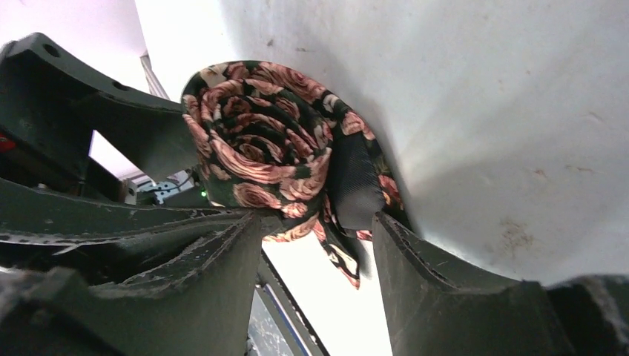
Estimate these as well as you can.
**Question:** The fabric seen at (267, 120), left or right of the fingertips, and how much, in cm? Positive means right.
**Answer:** -2.6

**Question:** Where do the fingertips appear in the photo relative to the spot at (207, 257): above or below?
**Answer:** above

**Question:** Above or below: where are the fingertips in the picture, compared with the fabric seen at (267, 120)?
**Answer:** below

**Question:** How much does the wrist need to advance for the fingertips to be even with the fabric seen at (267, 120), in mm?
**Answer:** 55

